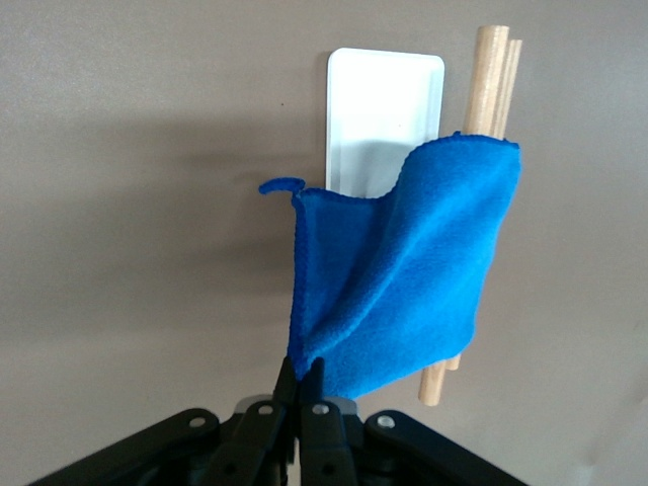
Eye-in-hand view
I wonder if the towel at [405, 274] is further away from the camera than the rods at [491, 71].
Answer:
Nope.
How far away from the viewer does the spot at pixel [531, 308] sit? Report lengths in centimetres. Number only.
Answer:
50.2
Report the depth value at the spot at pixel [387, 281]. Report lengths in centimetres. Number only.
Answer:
16.1
